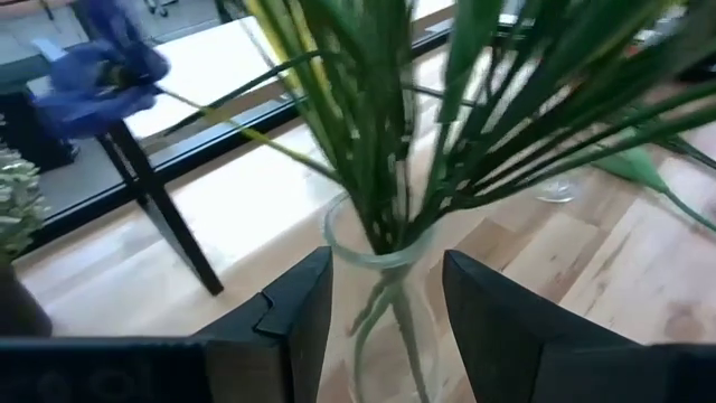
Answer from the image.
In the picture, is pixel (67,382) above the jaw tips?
no
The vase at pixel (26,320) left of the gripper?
yes
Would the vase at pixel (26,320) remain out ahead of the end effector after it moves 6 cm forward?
yes
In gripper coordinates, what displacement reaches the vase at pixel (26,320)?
left: 25.9 cm / down: 11.7 cm / forward: 12.4 cm
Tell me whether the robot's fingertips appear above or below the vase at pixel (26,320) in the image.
above
